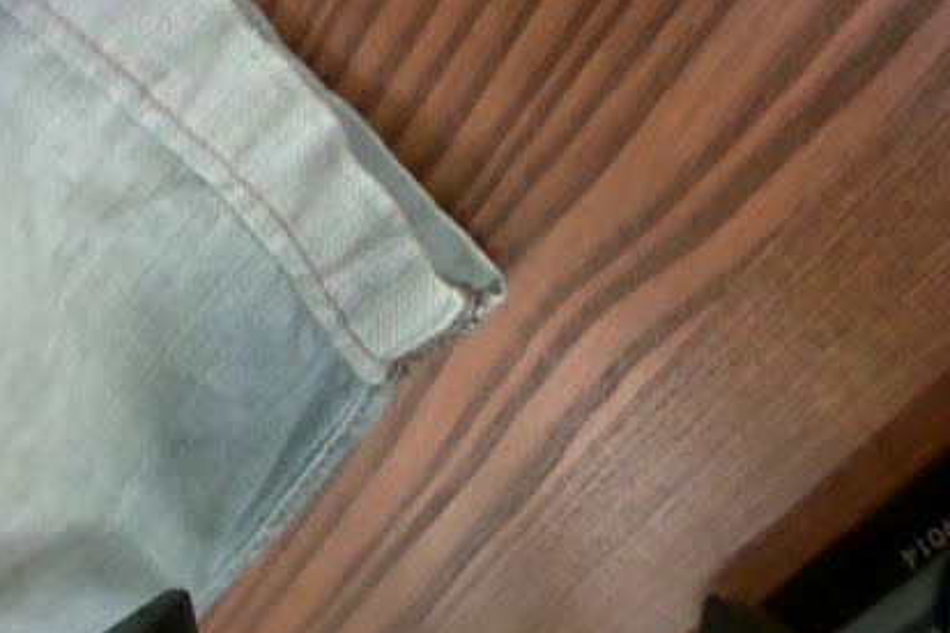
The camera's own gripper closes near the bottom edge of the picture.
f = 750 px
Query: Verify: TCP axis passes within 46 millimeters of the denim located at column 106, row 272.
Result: Nope.
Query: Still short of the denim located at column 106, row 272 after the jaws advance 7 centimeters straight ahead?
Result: Yep.
